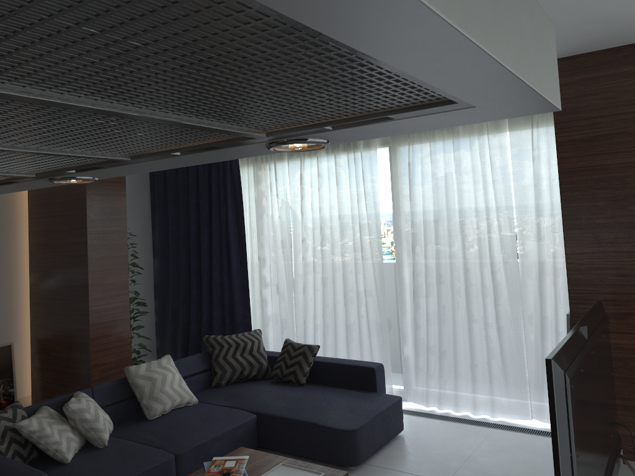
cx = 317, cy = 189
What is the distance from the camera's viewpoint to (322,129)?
0.40 metres

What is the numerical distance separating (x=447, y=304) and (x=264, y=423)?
1.91 meters

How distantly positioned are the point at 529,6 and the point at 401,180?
4.97 metres

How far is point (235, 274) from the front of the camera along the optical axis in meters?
6.34

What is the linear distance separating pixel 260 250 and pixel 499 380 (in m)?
2.84

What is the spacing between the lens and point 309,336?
19.2ft

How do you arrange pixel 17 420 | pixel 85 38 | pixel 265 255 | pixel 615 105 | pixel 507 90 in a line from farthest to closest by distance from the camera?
pixel 265 255, pixel 17 420, pixel 615 105, pixel 507 90, pixel 85 38

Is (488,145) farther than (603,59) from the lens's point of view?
Yes

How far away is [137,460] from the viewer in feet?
11.4

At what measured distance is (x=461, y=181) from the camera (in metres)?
4.87

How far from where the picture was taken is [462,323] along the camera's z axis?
4.91m

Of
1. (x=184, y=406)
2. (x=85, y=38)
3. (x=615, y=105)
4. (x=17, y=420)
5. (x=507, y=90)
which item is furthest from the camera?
(x=184, y=406)

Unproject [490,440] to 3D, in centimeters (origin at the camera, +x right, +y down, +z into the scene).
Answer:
(134, 195, 424)

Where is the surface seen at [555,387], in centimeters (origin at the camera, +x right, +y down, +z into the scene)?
(72, 60, 166)

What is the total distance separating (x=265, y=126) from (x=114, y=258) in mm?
5502

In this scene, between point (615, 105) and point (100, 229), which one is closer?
point (615, 105)

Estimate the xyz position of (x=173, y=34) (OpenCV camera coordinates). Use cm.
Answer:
(-5, -6, 20)

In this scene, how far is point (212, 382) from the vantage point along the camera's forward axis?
16.6ft

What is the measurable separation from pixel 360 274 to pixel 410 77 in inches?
211

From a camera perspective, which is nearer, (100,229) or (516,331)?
(516,331)

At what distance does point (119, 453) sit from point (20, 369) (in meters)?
2.83

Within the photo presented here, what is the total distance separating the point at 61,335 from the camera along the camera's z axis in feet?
17.8

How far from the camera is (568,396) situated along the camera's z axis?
1691 millimetres
